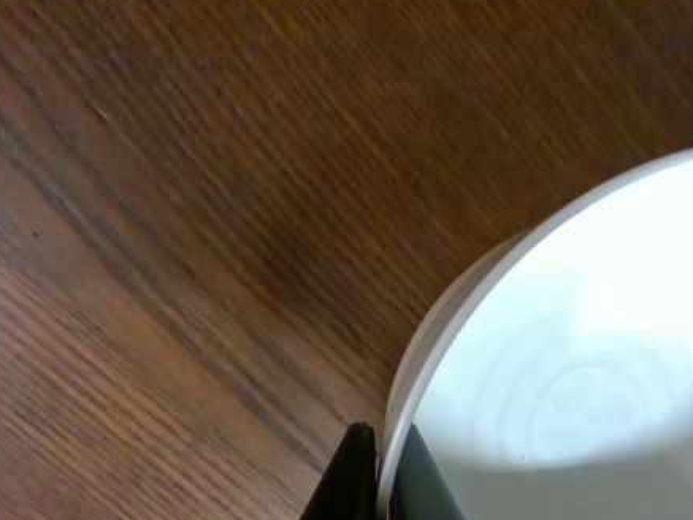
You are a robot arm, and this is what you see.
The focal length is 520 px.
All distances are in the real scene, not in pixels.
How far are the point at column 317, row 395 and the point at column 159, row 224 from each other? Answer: Around 4.9 centimeters.
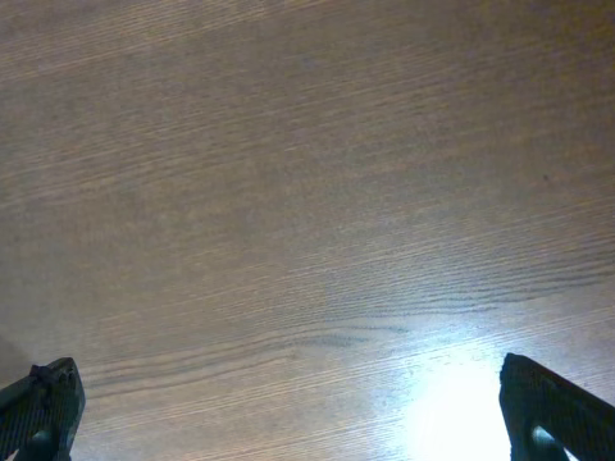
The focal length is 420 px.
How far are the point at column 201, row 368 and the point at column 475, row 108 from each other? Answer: Around 30.9 centimeters.
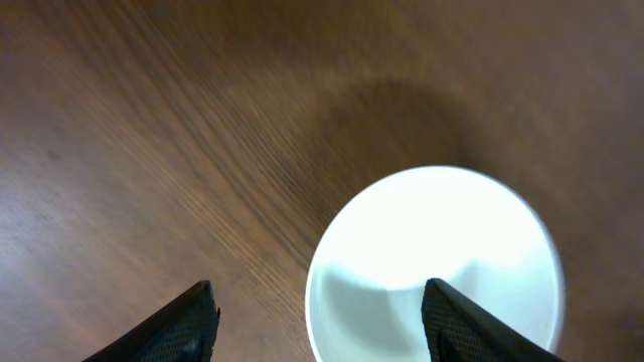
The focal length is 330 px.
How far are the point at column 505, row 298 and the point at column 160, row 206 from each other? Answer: Around 19.7 centimeters.
